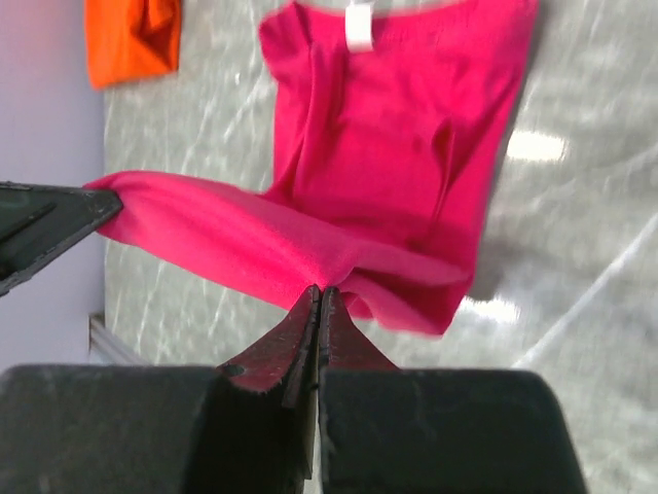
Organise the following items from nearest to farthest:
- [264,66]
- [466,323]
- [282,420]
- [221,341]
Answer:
[282,420] → [466,323] → [264,66] → [221,341]

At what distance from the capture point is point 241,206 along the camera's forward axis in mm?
188

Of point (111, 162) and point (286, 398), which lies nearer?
point (286, 398)

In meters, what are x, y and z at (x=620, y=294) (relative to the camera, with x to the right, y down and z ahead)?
(0.171, 0.030, 0.241)

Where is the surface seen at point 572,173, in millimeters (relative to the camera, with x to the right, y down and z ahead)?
(146, -45, 250)

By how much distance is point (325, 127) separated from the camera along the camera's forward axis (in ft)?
1.123

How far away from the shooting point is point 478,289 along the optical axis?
29.5 centimetres

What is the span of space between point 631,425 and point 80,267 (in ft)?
2.599

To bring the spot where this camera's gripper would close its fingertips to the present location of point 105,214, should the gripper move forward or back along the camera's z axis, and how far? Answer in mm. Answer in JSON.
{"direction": "forward", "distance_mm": 105}

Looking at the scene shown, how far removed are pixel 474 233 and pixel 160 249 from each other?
20.4 cm

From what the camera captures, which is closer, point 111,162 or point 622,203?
point 622,203

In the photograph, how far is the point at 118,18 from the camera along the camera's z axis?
0.463 meters

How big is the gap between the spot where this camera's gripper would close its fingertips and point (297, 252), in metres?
0.022

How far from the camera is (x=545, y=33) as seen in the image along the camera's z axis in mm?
250

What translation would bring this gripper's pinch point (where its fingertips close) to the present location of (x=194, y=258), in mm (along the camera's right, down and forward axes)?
(-69, -11, 63)

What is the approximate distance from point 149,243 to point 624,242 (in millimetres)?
283

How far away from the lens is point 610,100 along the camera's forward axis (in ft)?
0.767

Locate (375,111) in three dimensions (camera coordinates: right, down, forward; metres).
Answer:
(0.030, -0.105, 0.318)

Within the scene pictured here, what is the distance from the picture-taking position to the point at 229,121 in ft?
1.459

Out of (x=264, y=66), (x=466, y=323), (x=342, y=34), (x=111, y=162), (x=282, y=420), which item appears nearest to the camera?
(x=282, y=420)

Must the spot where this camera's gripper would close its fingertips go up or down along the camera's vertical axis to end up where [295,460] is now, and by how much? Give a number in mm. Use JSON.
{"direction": "down", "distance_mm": 19}

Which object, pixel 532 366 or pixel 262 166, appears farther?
pixel 262 166

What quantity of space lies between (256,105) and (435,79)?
0.203 m

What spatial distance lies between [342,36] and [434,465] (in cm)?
35.4

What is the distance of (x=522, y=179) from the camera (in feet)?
0.878

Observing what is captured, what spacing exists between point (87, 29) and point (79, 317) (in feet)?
1.600

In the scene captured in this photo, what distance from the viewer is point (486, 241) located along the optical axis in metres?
0.287
